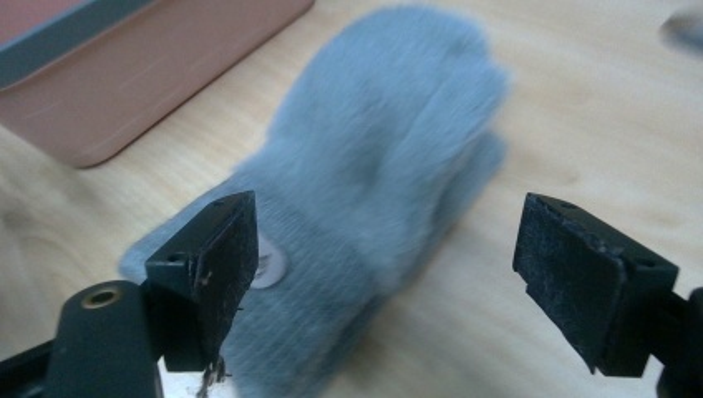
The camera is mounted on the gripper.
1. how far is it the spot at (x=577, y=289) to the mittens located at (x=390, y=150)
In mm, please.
They're about 106 mm apart.
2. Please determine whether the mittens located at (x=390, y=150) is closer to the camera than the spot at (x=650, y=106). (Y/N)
Y
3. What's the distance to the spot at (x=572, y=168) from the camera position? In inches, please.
Somewhere near 8.3 in.
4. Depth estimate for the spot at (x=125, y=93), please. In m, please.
The camera is 0.227 m from the spot at (x=125, y=93).
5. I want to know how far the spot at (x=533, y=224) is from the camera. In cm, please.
Its depth is about 9.2 cm.
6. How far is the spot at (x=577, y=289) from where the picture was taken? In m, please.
It's about 0.076 m away.
